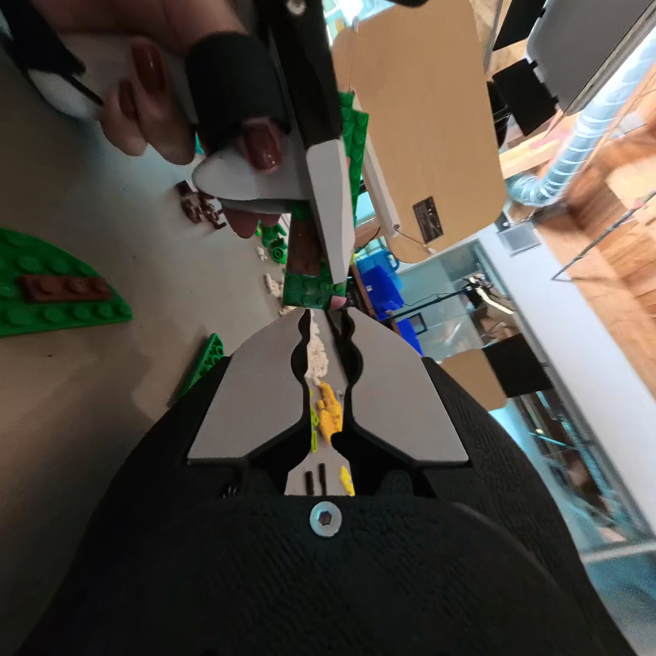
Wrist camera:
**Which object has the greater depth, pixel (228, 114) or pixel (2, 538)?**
Pixel (228, 114)

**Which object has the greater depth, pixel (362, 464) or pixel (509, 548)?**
Pixel (362, 464)

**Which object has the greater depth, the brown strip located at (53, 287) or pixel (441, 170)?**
Pixel (441, 170)

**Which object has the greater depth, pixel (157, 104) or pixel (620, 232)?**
Pixel (620, 232)

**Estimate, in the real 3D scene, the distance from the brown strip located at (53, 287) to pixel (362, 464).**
104 millimeters

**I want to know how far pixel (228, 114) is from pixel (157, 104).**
40 millimeters

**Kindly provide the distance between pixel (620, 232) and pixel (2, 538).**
4434 millimeters

